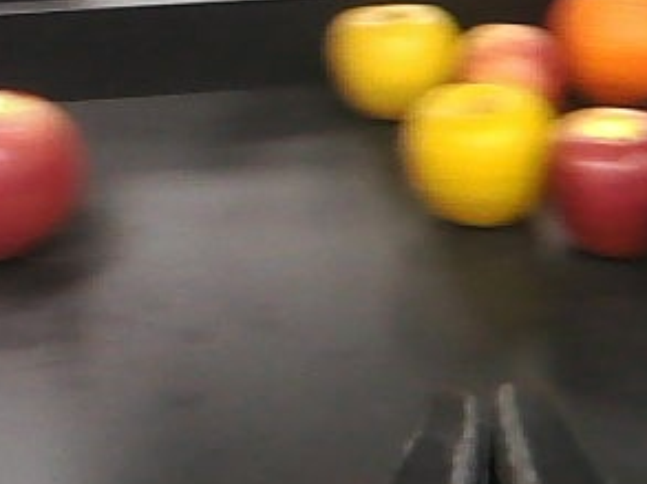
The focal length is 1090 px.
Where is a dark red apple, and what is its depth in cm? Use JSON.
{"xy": [508, 54], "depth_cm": 69.8}
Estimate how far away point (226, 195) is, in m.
0.67
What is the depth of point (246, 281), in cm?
58.5
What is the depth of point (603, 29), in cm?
71.3
